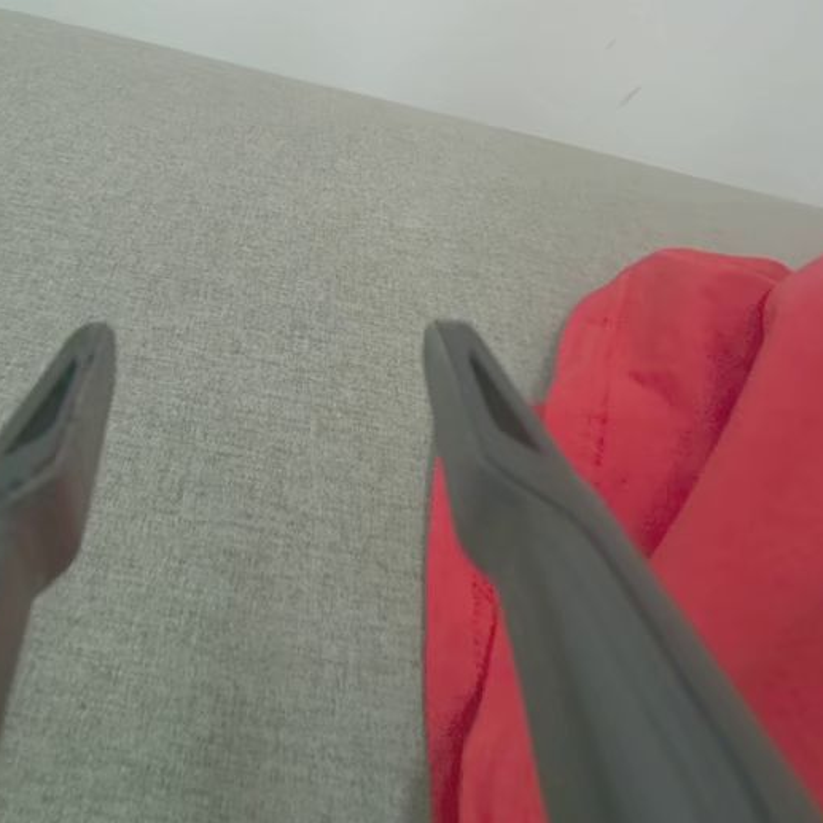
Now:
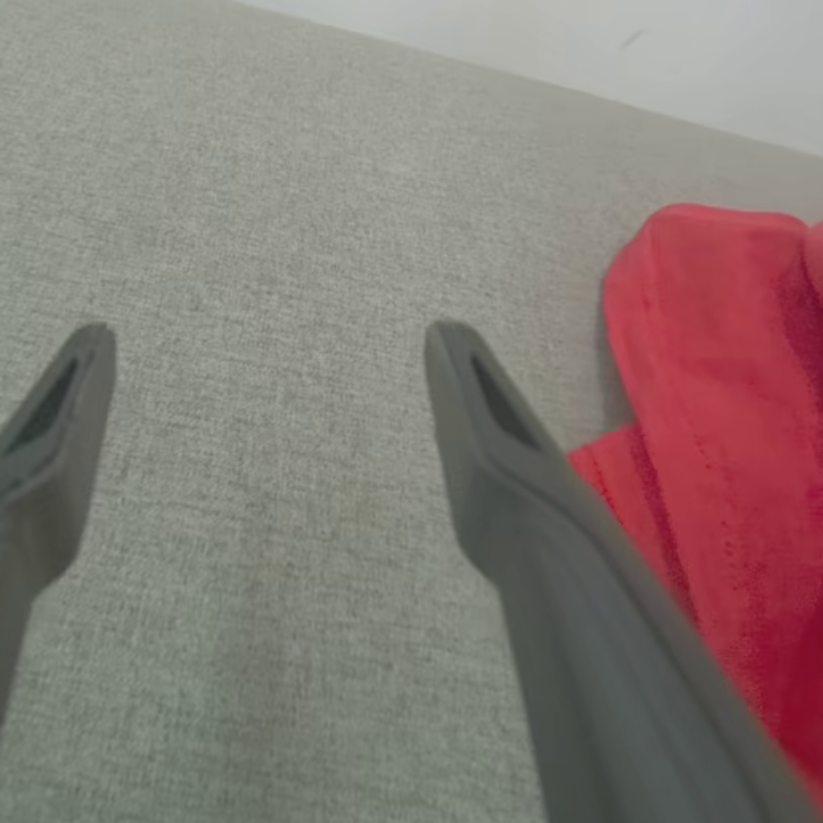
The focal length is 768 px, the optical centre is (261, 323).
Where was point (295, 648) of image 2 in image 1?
[334, 649]
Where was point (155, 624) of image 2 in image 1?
[211, 627]
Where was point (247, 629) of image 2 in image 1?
[292, 632]
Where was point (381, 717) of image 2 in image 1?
[411, 709]
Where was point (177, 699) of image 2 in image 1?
[232, 692]
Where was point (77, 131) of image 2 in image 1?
[123, 194]
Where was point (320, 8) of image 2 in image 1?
[334, 72]
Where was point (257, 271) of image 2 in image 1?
[289, 318]
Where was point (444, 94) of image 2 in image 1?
[453, 154]
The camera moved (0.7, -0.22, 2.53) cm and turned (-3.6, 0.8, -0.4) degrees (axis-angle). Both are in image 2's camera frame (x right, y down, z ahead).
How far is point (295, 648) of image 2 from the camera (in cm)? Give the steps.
Same point in image 1: (334, 649)
Lens distortion: small
Corrected for the turn = (334, 649) rotated by (3.6, -0.8, 0.4) degrees = (320, 594)
Disparity in y = 594 - 648 = -54 px
Pixels from centre = 594 - 323 = 271 px
Depth = (focal length × move down - pixels from centre × move ahead) / disparity = (768 × (-0.22) - 271 × 2.53) / (-54) = (-168.96 - 685.63) / (-54) = -854.59 / (-54) = 15.8 cm
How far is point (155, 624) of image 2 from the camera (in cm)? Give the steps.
Same point in image 1: (211, 627)
Lens distortion: small
Corrected for the turn = (211, 627) rotated by (3.6, -0.8, 0.4) degrees = (200, 572)
Disparity in y = 572 - 624 = -52 px
Pixels from centre = 572 - 323 = 249 px
Depth = (focal length × move down - pixels from centre × move ahead) / disparity = (768 × (-0.22) - 249 × 2.53) / (-52) = (-168.96 - 629.97) / (-52) = -798.93 / (-52) = 15.4 cm
